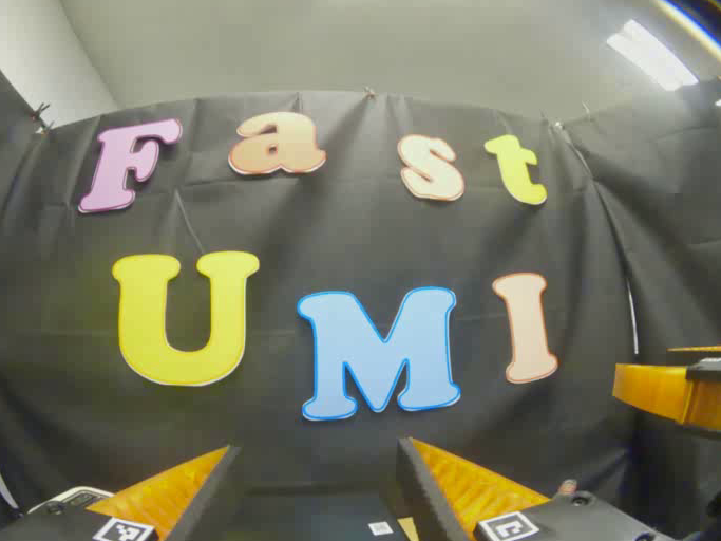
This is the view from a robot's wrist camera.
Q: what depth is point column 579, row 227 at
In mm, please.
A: Around 963 mm.
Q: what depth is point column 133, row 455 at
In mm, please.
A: Around 542 mm.
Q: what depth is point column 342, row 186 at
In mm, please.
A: Around 836 mm.
